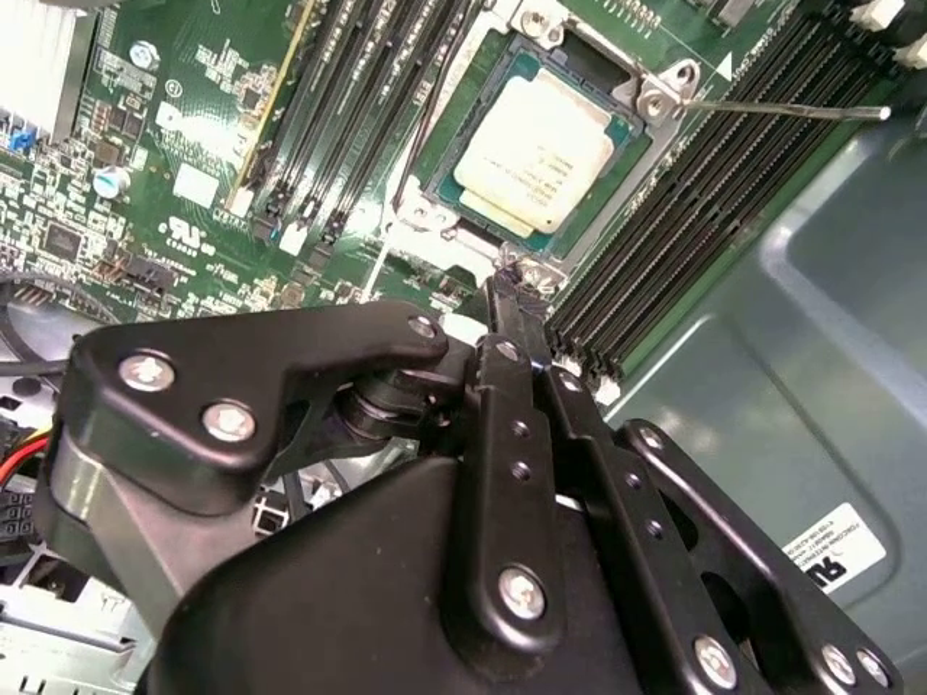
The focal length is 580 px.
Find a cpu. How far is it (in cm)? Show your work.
Location: (542, 145)
Opposite edges: (492, 219), (577, 91)
Apparent size = sqrt((577 - 492)**2 + (219 - 91)**2) = 154 px
Actual size ~ 4.9 cm
Depth = focal length * actual size / apparent size = 580 * 4.9 / 154 = 18.5 cm
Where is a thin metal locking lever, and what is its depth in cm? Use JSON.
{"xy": [778, 109], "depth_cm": 14.4}
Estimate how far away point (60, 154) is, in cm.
19.1
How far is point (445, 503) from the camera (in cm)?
8.0
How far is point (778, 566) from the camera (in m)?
0.097
